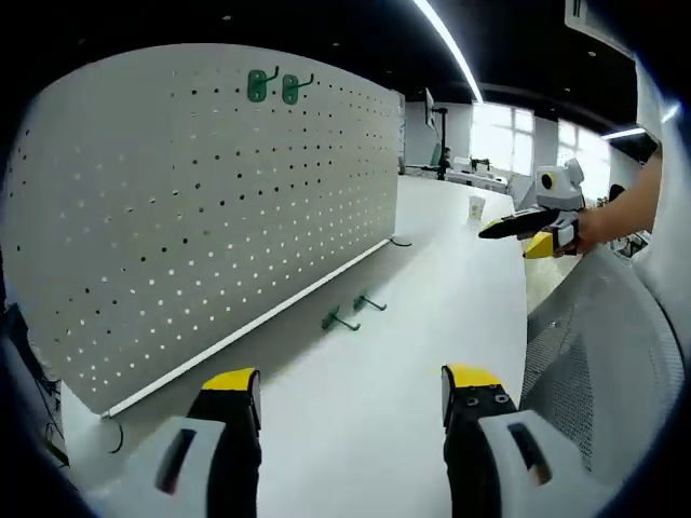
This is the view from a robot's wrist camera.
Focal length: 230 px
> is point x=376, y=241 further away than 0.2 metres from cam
Yes
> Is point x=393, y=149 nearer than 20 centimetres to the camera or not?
No
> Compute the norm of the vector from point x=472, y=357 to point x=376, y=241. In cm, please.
The distance is about 34.0 centimetres.
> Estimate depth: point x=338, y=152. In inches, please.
Approximately 13.2 inches.
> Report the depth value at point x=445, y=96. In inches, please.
160.1 inches, roughly.
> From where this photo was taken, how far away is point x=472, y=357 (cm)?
Close to 24.7 centimetres.
